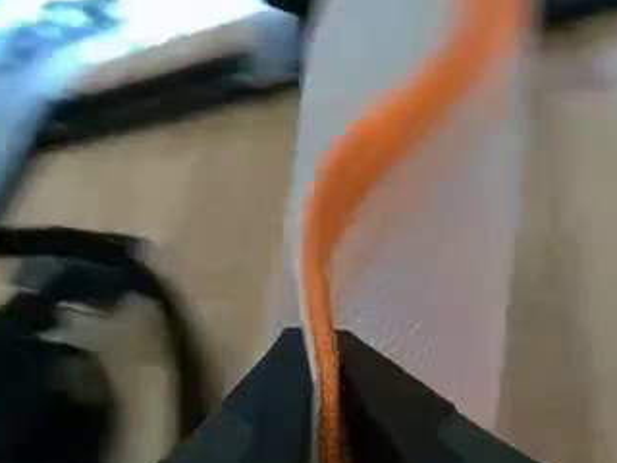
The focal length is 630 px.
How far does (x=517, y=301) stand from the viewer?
0.369 m

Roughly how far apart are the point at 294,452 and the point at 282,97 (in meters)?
0.558

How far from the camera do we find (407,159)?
0.447 feet

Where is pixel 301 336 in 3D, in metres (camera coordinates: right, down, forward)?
(-0.001, 0.017, 0.101)

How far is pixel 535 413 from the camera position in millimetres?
320

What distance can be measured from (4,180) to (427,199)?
663 mm

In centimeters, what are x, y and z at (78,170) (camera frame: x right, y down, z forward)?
(-25.0, -6.6, 66.0)

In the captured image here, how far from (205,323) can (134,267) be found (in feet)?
0.219

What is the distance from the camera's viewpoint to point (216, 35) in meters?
0.702

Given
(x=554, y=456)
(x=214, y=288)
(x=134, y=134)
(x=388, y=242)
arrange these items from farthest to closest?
1. (x=134, y=134)
2. (x=214, y=288)
3. (x=554, y=456)
4. (x=388, y=242)

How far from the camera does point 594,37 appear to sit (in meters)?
0.499

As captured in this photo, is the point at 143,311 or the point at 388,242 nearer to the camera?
the point at 388,242

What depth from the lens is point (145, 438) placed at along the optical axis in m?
0.393

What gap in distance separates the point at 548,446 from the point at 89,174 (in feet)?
1.680

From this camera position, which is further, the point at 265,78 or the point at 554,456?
the point at 265,78

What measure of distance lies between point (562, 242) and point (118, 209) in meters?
0.385

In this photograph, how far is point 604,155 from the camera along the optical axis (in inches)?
16.56

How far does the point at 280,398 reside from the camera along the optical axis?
0.077 metres

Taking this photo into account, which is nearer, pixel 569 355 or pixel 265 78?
pixel 569 355

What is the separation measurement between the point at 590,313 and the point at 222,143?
0.360 metres

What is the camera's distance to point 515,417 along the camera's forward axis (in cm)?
32.1

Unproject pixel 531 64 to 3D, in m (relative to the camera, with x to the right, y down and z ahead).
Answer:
(0.171, -0.129, 0.504)

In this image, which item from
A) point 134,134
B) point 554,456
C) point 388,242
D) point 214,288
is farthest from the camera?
point 134,134
